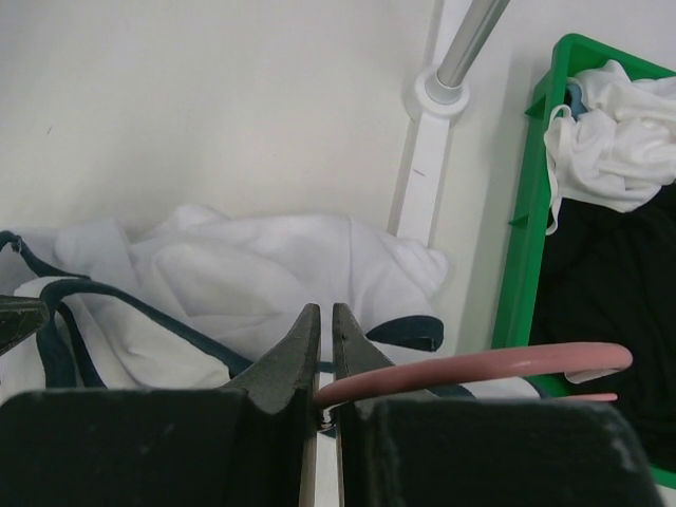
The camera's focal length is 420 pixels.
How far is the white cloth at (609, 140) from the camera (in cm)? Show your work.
Physical size ≈ 13.2 cm
Edges: (609, 61), (609, 207)
Size in the image = 207 − 61 = 146 px
Distance from the camera = focal length × physical size / size in the image = 420 × 13.2 / 146 = 38.0 cm
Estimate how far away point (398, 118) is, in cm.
40.6
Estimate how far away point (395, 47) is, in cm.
42.5
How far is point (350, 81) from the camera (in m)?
0.406
